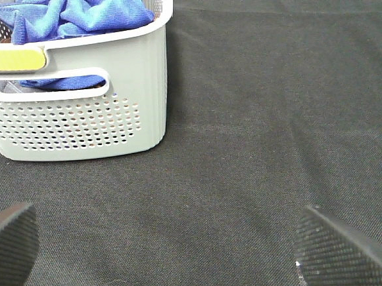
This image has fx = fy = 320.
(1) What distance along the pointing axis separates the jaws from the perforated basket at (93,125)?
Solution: Around 26.8 cm forward.
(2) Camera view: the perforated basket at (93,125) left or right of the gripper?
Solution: My answer: left.
